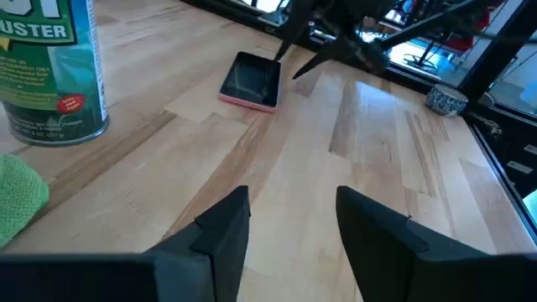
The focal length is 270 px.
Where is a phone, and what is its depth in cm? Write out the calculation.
Pixel: (250, 86)
Edges: (227, 74), (278, 89)
Size in the image = √((278 - 227)² + (89 - 74)²) = 53 px
Physical size ≈ 7.2 cm
Depth = focal length · physical size / size in the image = 270 · 7.2 / 53 = 36.7 cm
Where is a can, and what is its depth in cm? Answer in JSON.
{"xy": [51, 70], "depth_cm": 17.8}
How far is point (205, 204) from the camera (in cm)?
20.9
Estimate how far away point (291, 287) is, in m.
0.177
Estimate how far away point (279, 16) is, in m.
0.600
